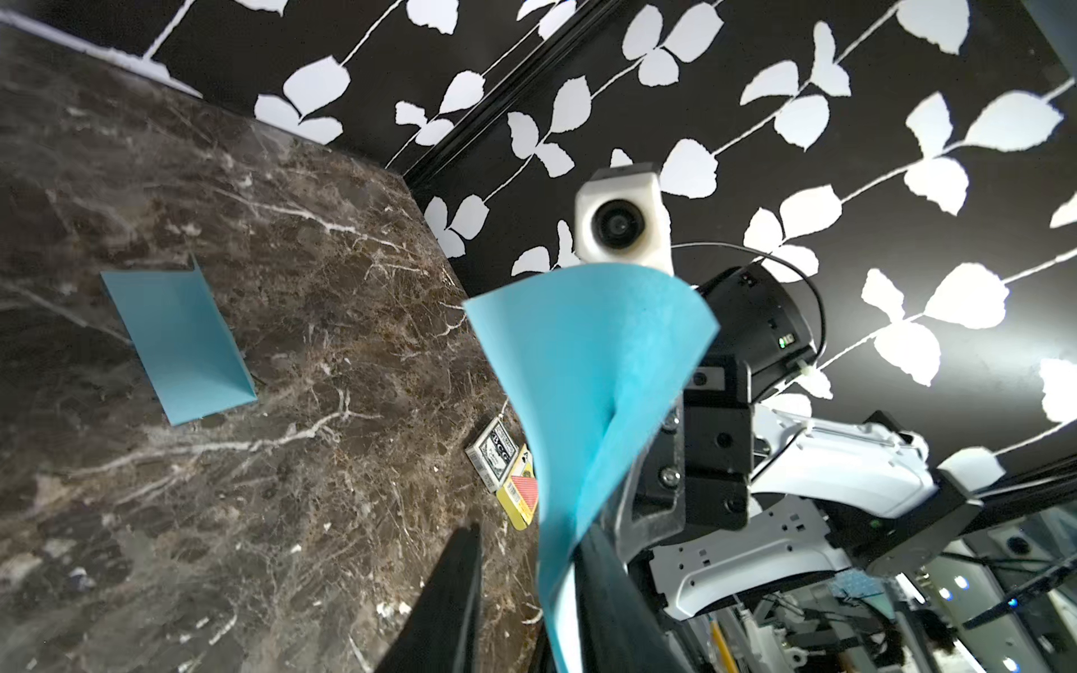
Compute the real length of the paper near [185, 344]. Report lengths in centimeters. Format: JSON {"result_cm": 11.9}
